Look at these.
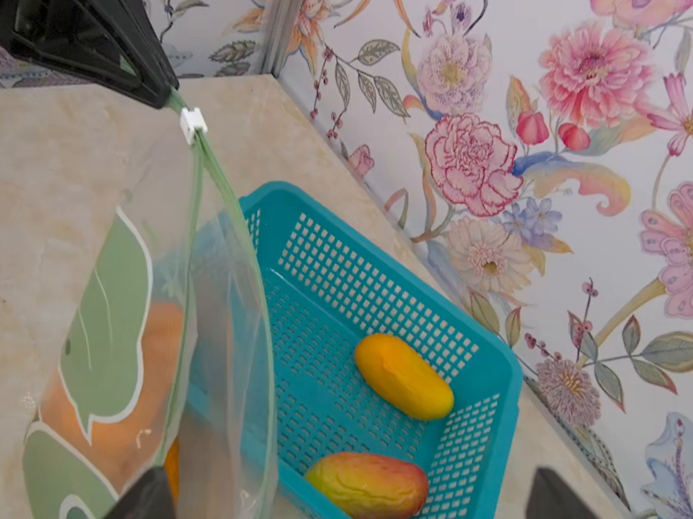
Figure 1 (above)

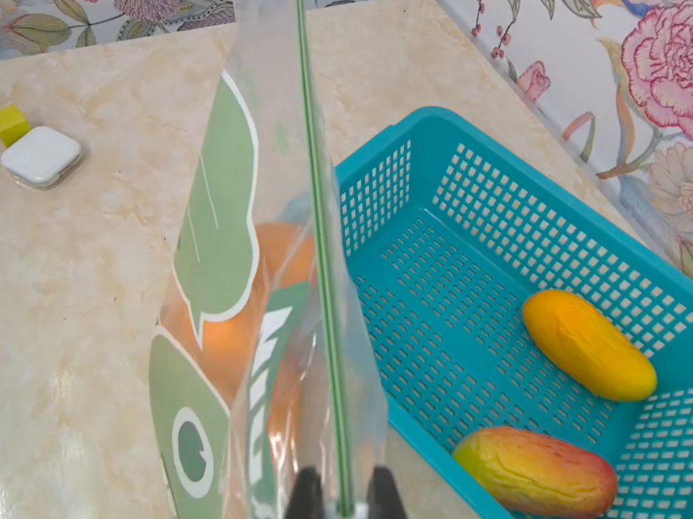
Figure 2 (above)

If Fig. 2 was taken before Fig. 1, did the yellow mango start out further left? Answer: no
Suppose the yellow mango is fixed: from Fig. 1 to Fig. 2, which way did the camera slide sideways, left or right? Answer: left
